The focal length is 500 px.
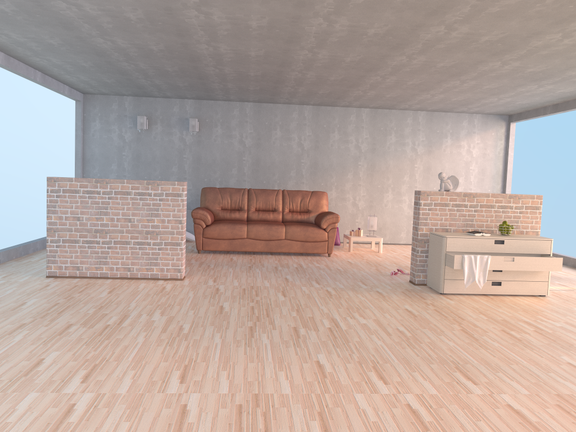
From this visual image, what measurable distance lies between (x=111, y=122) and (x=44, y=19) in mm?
4314

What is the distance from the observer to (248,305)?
4396 millimetres

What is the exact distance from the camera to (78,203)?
5210 millimetres

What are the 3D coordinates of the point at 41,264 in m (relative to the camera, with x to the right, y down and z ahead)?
(-2.94, 0.58, 5.96)

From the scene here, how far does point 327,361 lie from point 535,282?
3134 mm

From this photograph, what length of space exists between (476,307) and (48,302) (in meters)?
3.82

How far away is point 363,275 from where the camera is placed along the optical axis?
19.9ft

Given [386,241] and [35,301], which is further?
[386,241]

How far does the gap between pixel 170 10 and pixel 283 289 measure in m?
2.80

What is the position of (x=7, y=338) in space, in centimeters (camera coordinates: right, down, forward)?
(-185, 81, 330)

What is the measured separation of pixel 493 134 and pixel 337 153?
9.70ft

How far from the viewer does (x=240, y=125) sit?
350 inches

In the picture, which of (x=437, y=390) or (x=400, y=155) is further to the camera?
(x=400, y=155)

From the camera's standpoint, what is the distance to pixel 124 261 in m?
5.29

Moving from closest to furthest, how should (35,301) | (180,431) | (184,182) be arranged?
(180,431), (35,301), (184,182)

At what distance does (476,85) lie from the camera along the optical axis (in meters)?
6.62

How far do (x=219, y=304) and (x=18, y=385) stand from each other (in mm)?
1973

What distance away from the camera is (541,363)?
10.5ft

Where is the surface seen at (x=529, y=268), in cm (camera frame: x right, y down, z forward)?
(240, 52, 496)

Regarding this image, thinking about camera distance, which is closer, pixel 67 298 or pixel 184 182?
pixel 67 298

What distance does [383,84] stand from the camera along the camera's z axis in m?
6.82

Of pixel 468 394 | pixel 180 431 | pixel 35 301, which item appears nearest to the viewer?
pixel 180 431

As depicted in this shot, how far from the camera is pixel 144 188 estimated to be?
5253mm
